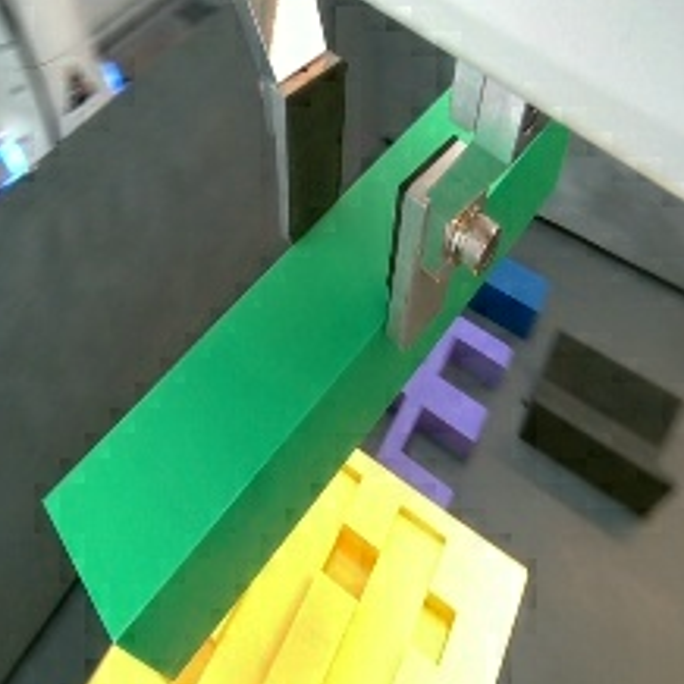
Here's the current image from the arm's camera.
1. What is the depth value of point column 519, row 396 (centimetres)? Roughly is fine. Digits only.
49
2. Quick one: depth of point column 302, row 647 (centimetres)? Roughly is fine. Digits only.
33
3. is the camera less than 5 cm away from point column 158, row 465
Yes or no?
no
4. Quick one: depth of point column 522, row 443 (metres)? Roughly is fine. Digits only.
0.47
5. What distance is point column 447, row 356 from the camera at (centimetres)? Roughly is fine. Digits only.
48
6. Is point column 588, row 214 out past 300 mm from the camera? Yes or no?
yes
